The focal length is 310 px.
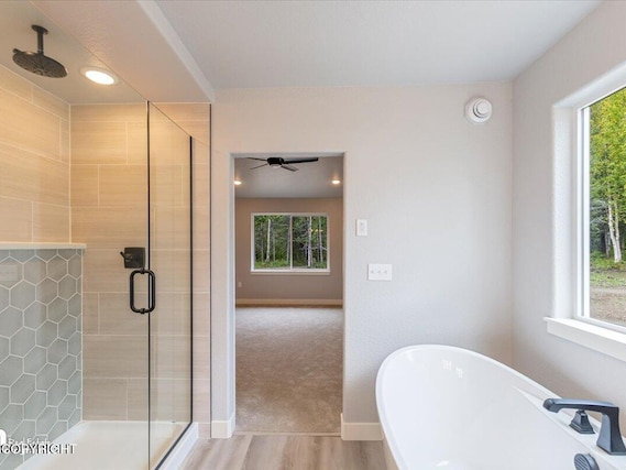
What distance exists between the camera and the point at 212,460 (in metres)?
1.94

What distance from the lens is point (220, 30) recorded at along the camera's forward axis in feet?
5.26

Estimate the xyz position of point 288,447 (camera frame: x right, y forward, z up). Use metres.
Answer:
(-0.16, 2.06, -1.43)

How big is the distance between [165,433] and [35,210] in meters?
1.58

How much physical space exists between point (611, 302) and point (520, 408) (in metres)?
0.72

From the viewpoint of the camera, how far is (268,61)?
189 centimetres

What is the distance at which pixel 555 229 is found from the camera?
5.92ft

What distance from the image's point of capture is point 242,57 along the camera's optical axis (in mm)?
1853

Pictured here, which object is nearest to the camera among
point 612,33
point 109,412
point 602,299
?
point 612,33

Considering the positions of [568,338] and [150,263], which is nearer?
[568,338]

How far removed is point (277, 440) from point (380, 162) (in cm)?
208

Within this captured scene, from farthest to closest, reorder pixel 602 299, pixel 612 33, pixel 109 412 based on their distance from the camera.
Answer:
1. pixel 109 412
2. pixel 602 299
3. pixel 612 33

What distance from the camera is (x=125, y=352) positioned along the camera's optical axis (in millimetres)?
2042

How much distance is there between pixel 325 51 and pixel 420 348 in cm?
193

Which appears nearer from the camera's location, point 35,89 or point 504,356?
point 35,89

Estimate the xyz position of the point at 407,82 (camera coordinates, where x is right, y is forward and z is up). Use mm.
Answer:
(656, 2146, 1064)

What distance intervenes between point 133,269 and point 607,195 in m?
2.79

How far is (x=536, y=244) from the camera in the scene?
1937 mm

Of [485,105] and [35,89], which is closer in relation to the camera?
[35,89]

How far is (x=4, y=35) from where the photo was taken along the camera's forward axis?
117 cm

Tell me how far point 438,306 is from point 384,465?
1060 millimetres

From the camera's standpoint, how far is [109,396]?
6.65 ft

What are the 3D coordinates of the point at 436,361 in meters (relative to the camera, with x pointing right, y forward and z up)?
(0.78, 1.97, -0.81)
